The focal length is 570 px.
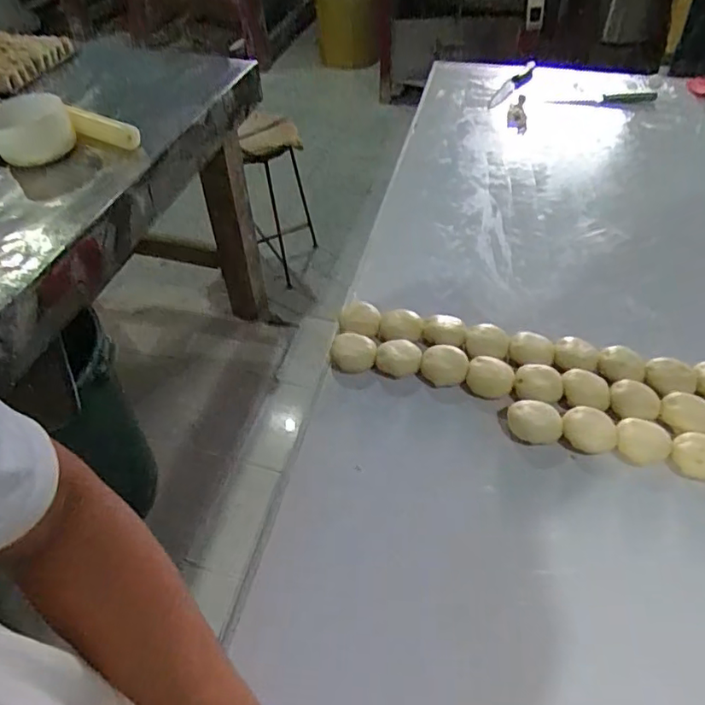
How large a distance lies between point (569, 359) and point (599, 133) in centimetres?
79.9

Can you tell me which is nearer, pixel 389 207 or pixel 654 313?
pixel 654 313

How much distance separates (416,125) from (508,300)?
25.84 inches

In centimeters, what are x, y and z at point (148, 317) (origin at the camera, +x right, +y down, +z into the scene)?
(-74.0, -12.8, 206.9)

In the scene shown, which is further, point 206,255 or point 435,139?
point 206,255

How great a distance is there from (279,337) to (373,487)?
4.218 feet

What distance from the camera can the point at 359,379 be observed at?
0.78m

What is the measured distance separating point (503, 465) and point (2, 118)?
1280mm

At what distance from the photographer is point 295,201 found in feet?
8.26

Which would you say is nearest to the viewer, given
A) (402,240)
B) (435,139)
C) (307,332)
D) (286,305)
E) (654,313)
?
(654,313)

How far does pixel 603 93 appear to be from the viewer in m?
1.53

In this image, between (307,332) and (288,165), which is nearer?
(307,332)

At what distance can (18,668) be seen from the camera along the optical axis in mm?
290

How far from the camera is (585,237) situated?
41.37 inches

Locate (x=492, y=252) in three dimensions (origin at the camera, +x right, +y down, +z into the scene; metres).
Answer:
(0.248, -0.177, 1.010)

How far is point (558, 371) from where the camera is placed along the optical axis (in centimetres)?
77.2

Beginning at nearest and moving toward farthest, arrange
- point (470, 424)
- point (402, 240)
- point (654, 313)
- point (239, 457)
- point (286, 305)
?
point (470, 424) < point (654, 313) < point (402, 240) < point (239, 457) < point (286, 305)

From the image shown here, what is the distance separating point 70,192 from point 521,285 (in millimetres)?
904

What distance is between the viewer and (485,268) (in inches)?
38.80

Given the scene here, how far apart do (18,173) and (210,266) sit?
0.99 metres

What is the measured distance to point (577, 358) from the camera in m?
0.80

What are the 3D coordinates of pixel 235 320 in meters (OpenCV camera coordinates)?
(-0.415, -0.113, 2.022)

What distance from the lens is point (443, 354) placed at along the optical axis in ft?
2.59
